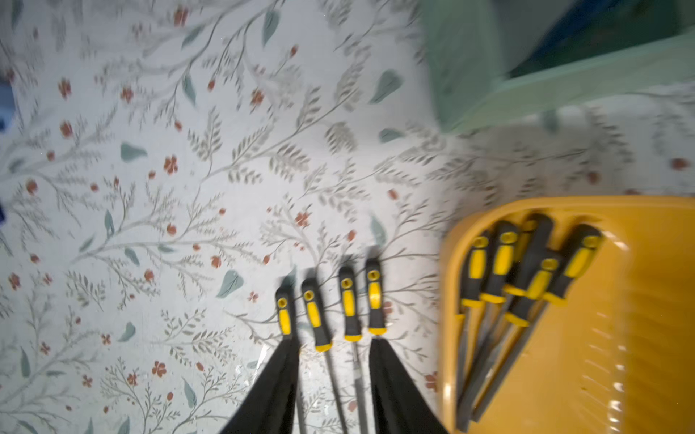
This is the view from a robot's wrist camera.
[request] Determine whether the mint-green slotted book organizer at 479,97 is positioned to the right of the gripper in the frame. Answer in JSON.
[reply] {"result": true}
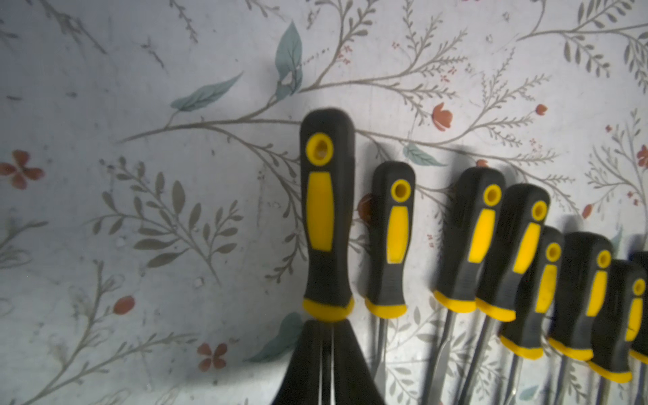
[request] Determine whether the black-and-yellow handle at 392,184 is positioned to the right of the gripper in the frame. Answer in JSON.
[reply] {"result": true}
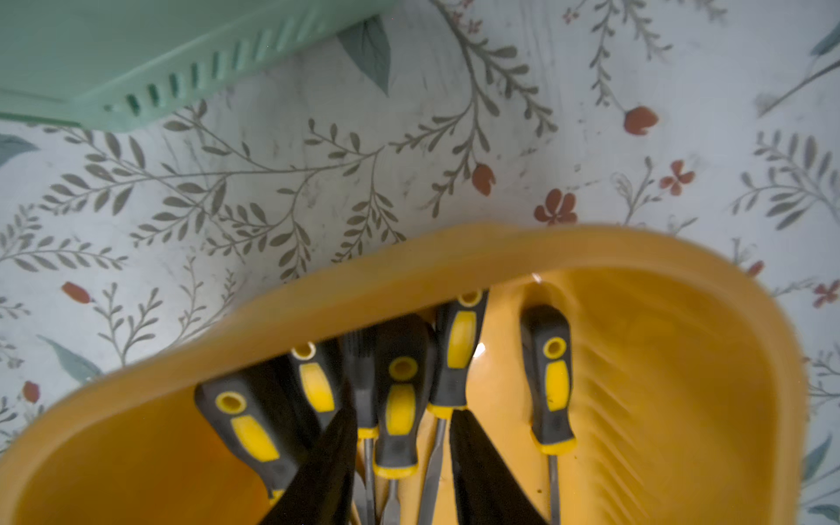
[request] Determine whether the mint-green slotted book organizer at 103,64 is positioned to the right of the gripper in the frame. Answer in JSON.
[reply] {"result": false}
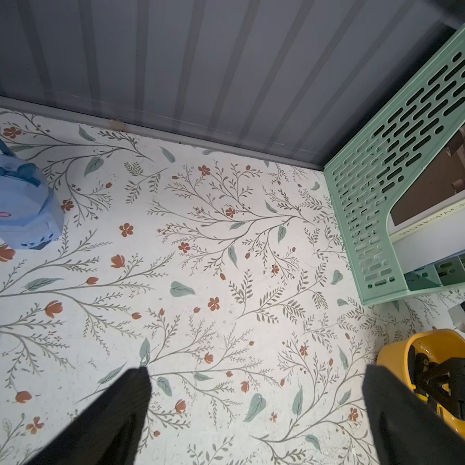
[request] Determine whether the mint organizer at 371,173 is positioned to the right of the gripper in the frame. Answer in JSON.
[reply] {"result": true}
